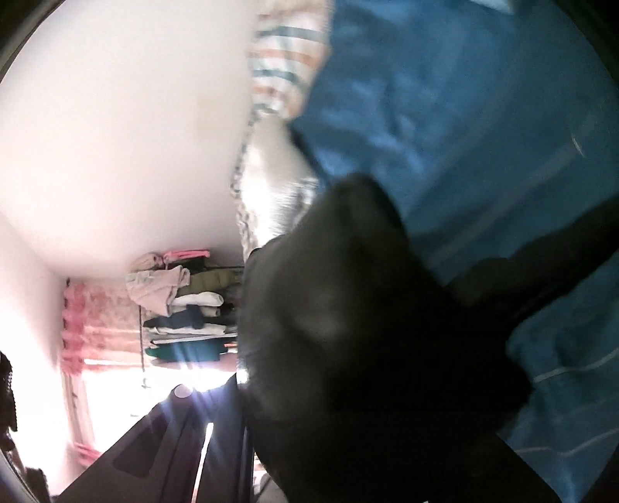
The scene depth at point (233,153) is one hundred four centimetres.
Depth-wise, of point (462,262) and point (149,332), the nearer is point (462,262).
The range from the camera to point (159,336) is one hundred fifty-six centimetres.
The camera is separated from point (208,113) by eighty centimetres.
